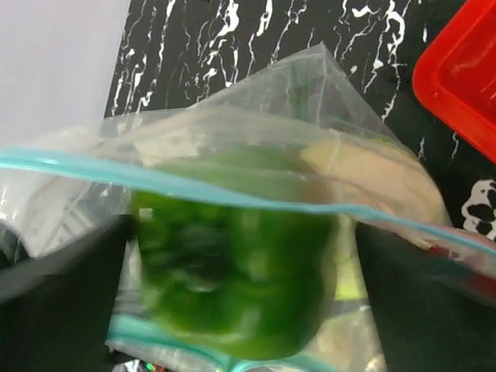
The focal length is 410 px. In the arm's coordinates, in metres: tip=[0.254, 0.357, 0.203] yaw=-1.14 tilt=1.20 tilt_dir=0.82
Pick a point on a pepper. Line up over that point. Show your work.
Pepper: at (232, 273)
Where the gripper would land: (433, 233)
Error right in the image ≈ 0.014 m (measured in the arm's xy plane; from this camera angle, the point appears left of the landing spot)
Error up in the image ≈ -0.015 m
Image right, in the arm's axes = (cos(yaw), sin(yaw)) = (cos(-1.14), sin(-1.14)) = (0.418, -0.909)
Image up, in the arm's axes = (-sin(yaw), cos(yaw)) = (0.909, 0.418)
Move = error right × image right + error up × image up = 0.014 × (0.418, -0.909) + (-0.015) × (0.909, 0.418) = (-0.008, -0.019) m
Goal = tip + move = (0.254, 0.357) + (-0.008, -0.019) = (0.246, 0.338) m
Distance to move = √((-0.008)² + (-0.019)²) = 0.021 m
Lined up before moving (within 0.02 m)? 0.021 ≥ 0.02, so no
